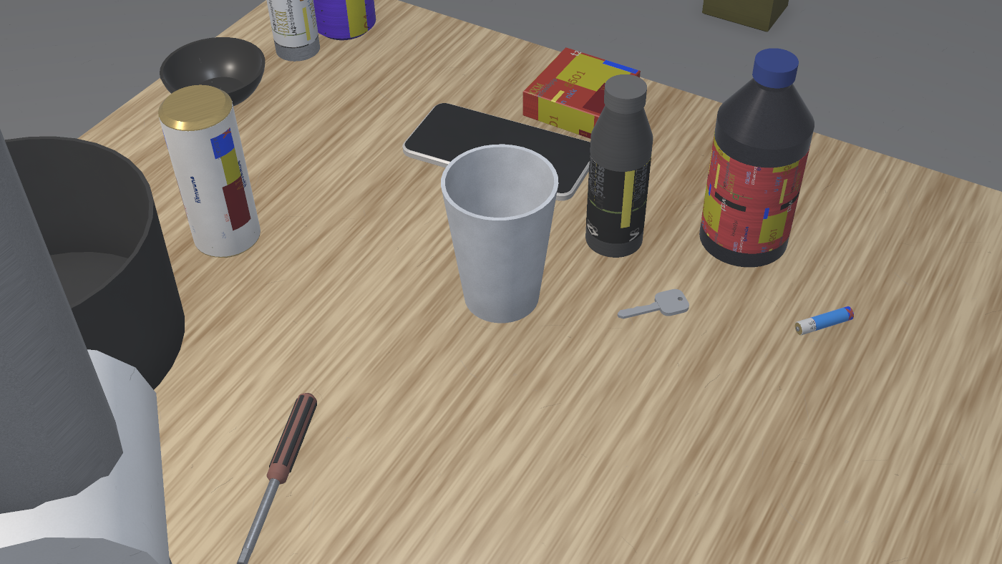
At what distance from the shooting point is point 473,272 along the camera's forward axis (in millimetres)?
808

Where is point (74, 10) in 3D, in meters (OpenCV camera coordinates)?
(-1.059, -0.674, 2.807)

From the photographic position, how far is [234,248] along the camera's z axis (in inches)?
35.01

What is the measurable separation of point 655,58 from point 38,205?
1.958 m

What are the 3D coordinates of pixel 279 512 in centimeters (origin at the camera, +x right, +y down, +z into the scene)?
(-14.3, 14.9, 73.1)

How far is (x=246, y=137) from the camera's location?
3.305 ft

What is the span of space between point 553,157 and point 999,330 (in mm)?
378

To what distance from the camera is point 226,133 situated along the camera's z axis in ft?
2.696

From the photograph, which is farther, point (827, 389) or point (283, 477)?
point (827, 389)

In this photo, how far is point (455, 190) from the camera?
81.1 cm

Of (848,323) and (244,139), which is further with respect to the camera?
(244,139)

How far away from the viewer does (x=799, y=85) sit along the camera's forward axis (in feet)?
8.350

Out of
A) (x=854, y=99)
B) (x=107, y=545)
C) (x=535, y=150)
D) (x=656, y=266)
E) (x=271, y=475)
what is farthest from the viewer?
(x=854, y=99)

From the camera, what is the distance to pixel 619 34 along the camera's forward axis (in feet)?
8.855

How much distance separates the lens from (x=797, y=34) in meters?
2.689

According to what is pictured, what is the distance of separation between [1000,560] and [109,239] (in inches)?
26.55

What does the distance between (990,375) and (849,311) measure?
105mm
